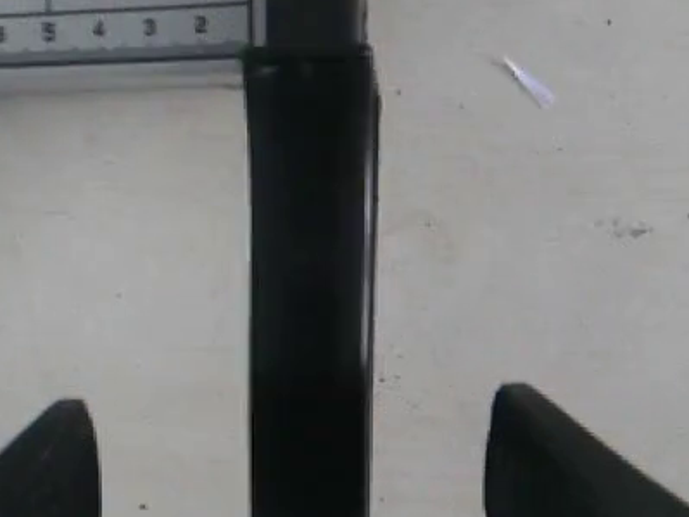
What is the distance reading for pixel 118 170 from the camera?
203mm

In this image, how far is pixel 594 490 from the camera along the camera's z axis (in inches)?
3.54

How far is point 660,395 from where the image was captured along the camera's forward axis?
0.194 meters

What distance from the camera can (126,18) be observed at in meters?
0.161

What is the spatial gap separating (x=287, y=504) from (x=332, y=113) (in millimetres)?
44

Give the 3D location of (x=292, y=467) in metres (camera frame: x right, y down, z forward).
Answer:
(-0.006, 0.023, 0.097)

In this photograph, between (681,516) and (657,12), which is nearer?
(681,516)

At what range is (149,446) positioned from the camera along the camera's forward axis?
0.209m

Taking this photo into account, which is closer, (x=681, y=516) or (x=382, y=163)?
(x=681, y=516)

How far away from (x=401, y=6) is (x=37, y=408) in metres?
0.132

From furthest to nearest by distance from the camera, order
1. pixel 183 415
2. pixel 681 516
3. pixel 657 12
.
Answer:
pixel 183 415 → pixel 657 12 → pixel 681 516

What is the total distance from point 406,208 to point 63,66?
8.1cm

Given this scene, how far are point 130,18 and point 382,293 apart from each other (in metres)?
0.083

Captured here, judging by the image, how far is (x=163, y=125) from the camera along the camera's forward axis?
0.658 feet

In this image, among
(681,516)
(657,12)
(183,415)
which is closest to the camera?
(681,516)

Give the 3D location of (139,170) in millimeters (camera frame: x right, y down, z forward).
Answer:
(-50, -21, 202)

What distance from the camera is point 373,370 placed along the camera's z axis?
20.1 cm

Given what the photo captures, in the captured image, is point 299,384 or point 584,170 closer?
point 299,384

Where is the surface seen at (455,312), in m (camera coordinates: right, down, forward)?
(0.025, 0.012, 0.197)

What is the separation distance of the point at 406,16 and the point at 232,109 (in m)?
0.045

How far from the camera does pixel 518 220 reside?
0.194 m

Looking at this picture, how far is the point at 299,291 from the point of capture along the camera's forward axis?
0.308ft

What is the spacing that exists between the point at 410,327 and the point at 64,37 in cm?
9.8
